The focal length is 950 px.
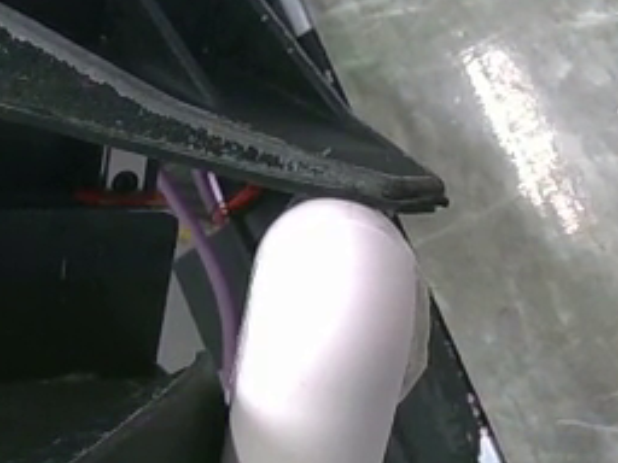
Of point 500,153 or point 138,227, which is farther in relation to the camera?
point 500,153

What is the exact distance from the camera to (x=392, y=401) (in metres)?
0.144

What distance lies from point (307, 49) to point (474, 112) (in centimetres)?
10.1

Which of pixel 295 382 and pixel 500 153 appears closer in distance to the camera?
pixel 295 382

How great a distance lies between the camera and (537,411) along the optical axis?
41.3 cm

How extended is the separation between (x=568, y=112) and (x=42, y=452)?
0.348m

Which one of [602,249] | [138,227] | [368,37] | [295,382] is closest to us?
[295,382]

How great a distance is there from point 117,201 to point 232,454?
87 mm

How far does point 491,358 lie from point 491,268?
0.135 ft

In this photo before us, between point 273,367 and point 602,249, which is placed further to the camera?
point 602,249

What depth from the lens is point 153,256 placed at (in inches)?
8.72

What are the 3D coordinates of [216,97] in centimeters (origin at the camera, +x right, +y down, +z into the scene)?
(-1.5, -2.2, 16.2)

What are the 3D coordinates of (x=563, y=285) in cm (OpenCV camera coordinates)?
(11.3, 2.4, 41.2)

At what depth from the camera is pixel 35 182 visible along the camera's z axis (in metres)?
0.216

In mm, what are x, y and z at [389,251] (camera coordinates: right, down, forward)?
(12, 3, 140)

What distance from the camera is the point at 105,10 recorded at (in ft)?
0.620

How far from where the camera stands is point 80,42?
0.618 feet

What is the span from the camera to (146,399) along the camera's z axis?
132 millimetres

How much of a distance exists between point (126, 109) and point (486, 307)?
30.5 cm

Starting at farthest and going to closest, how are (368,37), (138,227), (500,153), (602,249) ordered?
1. (368,37)
2. (500,153)
3. (602,249)
4. (138,227)

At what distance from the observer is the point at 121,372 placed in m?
0.227

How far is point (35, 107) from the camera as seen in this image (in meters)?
0.154

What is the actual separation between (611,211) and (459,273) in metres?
0.078
